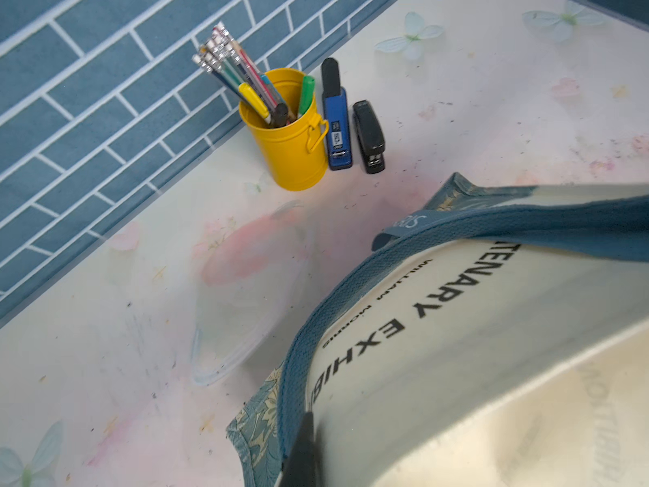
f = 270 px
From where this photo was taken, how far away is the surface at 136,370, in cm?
36.8 centimetres
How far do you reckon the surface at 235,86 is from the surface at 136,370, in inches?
14.6 inches
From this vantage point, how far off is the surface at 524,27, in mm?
490 millimetres
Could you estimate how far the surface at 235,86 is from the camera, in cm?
31.7 centimetres
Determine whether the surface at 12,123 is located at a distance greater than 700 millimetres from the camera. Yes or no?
no
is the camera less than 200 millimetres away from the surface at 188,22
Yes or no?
no
